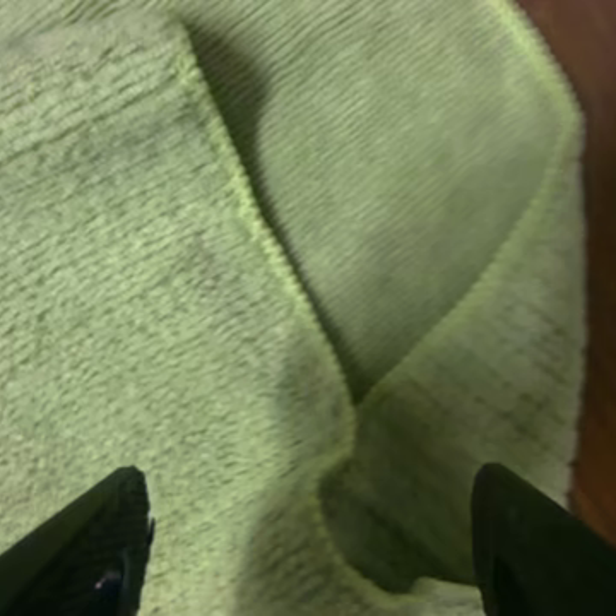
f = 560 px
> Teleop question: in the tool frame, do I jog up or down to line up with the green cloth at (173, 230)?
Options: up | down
up
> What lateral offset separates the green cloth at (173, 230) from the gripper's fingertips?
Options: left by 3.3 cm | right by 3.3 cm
left by 3.3 cm
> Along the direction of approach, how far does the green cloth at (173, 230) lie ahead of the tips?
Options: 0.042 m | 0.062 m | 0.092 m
0.062 m
